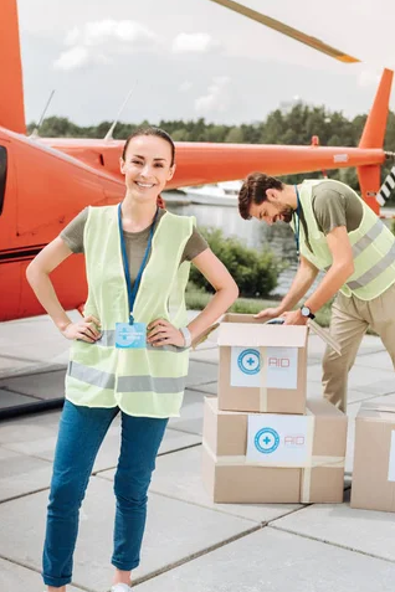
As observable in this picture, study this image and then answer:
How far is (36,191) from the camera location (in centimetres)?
533

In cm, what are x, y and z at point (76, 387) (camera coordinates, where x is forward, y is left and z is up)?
(260, 36, -27)

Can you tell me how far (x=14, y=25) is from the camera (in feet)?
18.8

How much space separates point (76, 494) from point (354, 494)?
1705 mm

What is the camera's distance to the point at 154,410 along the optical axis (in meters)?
2.58

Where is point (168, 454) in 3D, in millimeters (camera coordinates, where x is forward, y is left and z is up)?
(4635, 155, -844)

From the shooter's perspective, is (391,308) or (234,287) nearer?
(234,287)

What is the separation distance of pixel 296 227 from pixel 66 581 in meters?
2.13

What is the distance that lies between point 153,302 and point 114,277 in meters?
0.14

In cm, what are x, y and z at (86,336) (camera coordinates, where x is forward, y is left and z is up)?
(258, 33, -12)

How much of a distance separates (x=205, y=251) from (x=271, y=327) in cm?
126

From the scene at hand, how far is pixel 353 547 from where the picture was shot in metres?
3.47

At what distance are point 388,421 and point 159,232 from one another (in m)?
1.74

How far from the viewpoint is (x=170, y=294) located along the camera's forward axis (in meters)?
2.63

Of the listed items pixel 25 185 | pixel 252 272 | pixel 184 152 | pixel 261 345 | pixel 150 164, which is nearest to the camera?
pixel 150 164

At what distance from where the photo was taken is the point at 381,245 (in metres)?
4.27

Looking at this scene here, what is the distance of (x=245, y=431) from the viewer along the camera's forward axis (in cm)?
392

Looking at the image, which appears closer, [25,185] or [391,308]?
[391,308]

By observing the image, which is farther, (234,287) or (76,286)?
(76,286)

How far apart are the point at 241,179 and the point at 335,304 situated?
2841 mm

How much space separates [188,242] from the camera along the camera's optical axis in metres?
2.67

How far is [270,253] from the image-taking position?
13.5 metres

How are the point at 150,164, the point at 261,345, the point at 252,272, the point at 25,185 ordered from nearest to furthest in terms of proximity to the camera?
the point at 150,164 < the point at 261,345 < the point at 25,185 < the point at 252,272
